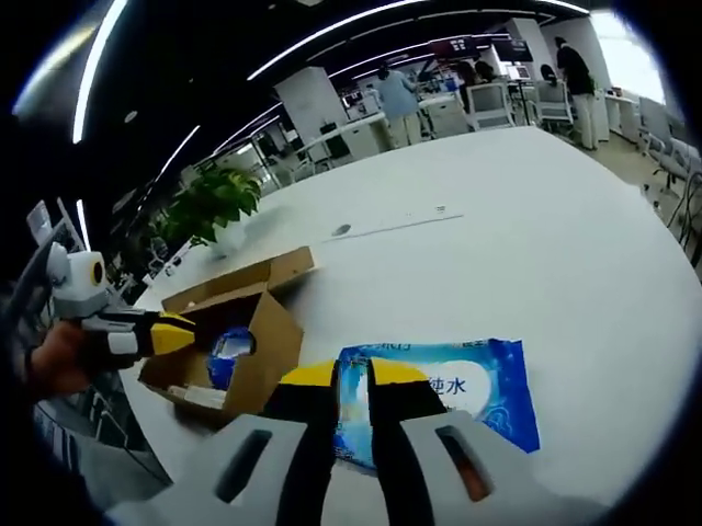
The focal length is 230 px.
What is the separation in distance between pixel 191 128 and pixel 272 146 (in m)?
2.215

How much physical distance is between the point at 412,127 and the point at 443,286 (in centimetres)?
258.3

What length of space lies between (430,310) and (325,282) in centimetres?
18.7

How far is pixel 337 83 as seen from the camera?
15.255 feet

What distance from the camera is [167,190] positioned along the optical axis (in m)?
4.456

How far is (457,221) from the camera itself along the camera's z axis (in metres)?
0.356

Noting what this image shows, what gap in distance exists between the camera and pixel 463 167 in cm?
51.0

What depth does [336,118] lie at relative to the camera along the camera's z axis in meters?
4.675

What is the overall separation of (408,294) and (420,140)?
2.633 metres

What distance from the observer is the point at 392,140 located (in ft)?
10.049

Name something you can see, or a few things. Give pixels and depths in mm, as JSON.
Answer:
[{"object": "wipe pack", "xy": [461, 384], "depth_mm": 143}, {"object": "plant", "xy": [208, 202], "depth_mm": 578}, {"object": "box", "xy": [269, 340], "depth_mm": 236}]

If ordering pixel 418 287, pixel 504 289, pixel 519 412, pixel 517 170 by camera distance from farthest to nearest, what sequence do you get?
pixel 517 170 → pixel 418 287 → pixel 504 289 → pixel 519 412

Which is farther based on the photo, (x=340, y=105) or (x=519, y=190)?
(x=340, y=105)

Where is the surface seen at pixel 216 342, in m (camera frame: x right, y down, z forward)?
(-0.202, 0.125, 0.287)

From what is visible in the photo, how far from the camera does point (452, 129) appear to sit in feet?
7.547

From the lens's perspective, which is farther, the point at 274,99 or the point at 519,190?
the point at 274,99

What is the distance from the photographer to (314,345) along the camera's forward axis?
0.935 feet

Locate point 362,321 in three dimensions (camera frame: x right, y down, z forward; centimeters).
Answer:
(1.4, 8.0, 28.5)
